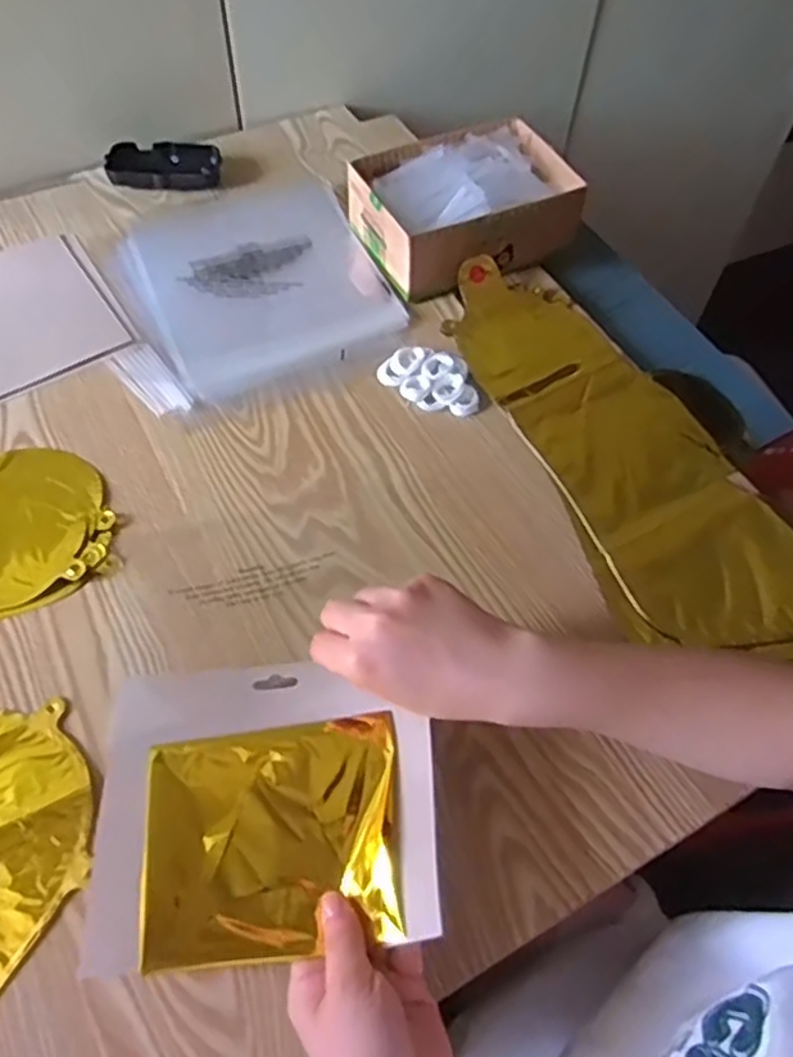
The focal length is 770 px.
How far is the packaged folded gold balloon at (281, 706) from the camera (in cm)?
43.6
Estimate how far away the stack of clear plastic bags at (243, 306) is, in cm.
69.4
